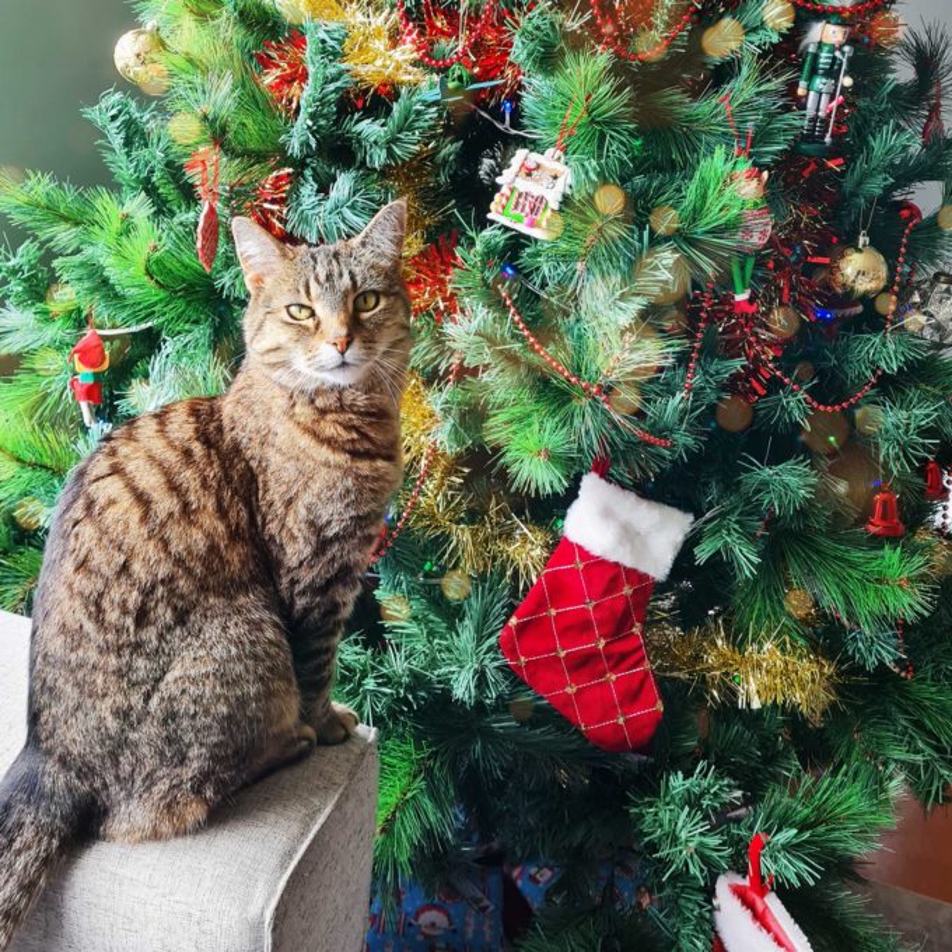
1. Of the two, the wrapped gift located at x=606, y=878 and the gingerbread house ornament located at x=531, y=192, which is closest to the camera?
The gingerbread house ornament is in front.
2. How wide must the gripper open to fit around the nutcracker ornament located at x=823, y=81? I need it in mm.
About 47 millimeters across.
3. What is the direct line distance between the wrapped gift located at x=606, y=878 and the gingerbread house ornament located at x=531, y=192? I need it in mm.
Approximately 718 millimeters.
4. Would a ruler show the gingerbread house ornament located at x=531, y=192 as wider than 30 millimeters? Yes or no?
yes
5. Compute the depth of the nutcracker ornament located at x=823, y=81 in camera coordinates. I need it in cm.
It's 112.1 centimeters away.
